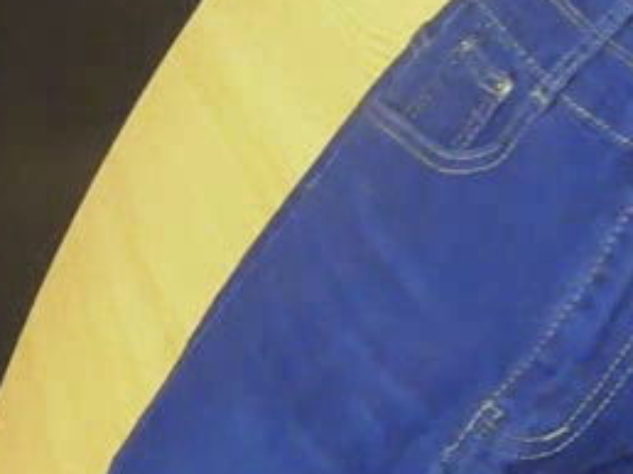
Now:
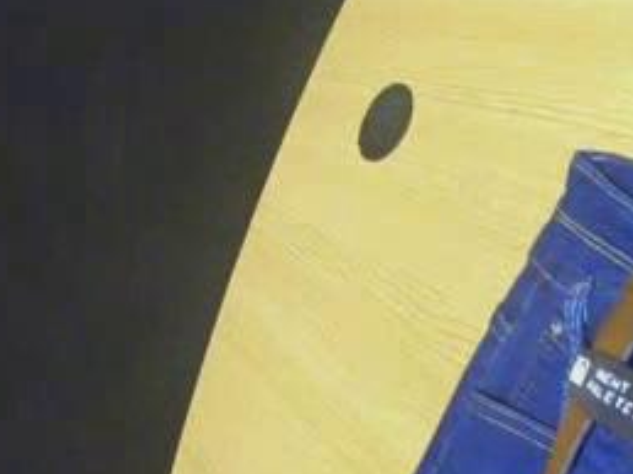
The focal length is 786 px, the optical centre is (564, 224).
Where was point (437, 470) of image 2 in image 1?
[321, 180]
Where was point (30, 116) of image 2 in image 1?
out of view
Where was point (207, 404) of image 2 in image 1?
[140, 120]
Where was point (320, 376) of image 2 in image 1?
[248, 93]
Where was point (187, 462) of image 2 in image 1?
[104, 177]
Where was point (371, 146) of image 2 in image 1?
out of view
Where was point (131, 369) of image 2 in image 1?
[79, 73]
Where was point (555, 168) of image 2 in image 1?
out of view
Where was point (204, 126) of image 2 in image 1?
out of view
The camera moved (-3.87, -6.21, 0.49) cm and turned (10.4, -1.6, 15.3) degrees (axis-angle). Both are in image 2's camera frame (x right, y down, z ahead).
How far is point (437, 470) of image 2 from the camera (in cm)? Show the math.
Match in image 1: (321, 180)
Lens distortion: too large to triangulate
Depth ~ 35.9 cm
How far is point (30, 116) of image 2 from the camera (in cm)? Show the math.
Match in image 1: out of view, so can't triangulate
Depth ~ 41.9 cm
